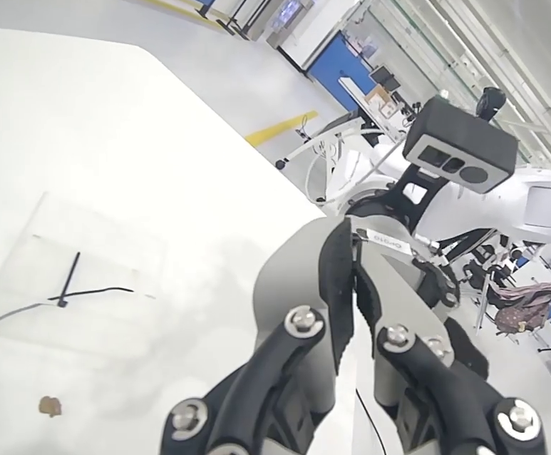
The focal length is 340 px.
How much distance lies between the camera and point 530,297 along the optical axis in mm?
2457

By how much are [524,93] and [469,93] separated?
2.815ft

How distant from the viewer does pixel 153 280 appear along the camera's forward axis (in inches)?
13.43

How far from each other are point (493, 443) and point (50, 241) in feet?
1.095

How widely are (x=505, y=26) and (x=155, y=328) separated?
6330mm

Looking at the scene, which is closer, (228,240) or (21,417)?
(21,417)

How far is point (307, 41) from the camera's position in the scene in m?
4.840

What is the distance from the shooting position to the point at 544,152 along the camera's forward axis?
485.9 centimetres

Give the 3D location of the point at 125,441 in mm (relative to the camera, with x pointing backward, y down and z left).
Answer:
(-232, 138, 97)

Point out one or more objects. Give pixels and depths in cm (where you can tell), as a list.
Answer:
- clear plastic sheet [24, 268]
- zip tie [375, 420]
- small brown scrap [50, 406]: 22.4 cm

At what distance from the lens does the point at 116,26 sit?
2414 mm

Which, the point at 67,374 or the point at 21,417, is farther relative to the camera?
the point at 67,374

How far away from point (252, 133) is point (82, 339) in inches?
98.56

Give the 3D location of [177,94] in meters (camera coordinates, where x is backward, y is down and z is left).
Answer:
(-0.665, -0.238, 0.172)

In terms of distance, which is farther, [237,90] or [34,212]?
[237,90]

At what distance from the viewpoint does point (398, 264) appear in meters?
0.221

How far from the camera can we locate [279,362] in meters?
0.076

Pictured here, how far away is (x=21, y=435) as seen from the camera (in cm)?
20.6
